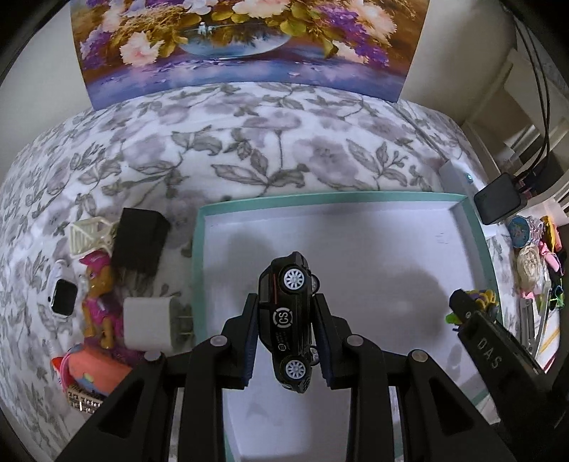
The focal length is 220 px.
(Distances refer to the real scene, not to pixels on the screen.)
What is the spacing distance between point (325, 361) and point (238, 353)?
0.034 meters

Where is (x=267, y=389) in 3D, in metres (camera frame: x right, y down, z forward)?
(-0.012, 0.108, 0.137)

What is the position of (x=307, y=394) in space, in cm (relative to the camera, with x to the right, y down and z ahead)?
(1.8, 11.4, 13.7)

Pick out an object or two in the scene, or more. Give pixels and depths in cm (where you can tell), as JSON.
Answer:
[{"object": "black block", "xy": [141, 245], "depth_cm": 14.6}, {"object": "smartwatch", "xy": [64, 297]}, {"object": "teal-rimmed tray", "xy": [197, 249], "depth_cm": 14.9}, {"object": "black toy car", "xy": [289, 320], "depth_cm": 10.0}, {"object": "white charger plug", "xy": [153, 323], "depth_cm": 12.6}]

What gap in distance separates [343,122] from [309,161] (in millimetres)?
86

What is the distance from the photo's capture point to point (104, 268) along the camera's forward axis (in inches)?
5.23

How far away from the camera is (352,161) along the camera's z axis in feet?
0.728

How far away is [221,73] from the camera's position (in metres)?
0.255

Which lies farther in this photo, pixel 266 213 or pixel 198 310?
pixel 266 213

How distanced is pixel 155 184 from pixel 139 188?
0.019 m

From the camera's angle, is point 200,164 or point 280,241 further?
point 200,164

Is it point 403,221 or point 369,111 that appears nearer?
point 403,221

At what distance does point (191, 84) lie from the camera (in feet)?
0.866

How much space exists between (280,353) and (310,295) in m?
0.033

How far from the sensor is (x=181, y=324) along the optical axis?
0.152 meters

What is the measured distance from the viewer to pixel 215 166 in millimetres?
205

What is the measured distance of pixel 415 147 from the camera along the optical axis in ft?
0.805

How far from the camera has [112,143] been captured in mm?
215
